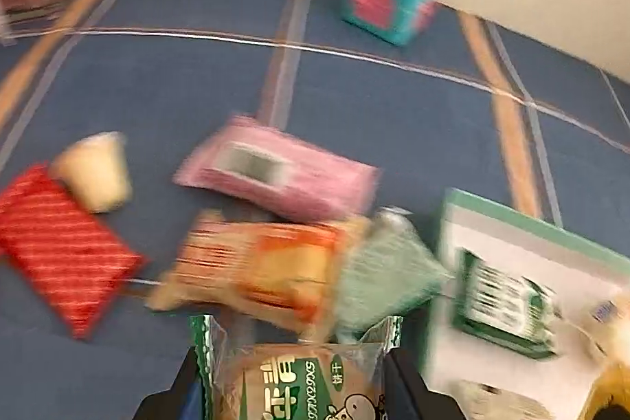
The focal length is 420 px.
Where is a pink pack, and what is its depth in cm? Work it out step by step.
Pixel: (249, 161)
Endpoints: (266, 209), (290, 135)
Apparent size = sqrt((290 - 266)^2 + (209 - 135)^2) = 78 px
Real size ≈ 4.7 cm
Depth = focal length * real size / apparent size = 420 * 4.7 / 78 = 25.3 cm
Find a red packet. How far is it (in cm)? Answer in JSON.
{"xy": [73, 260], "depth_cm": 21.8}
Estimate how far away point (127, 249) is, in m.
0.226
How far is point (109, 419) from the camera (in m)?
0.190
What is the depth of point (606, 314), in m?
0.223
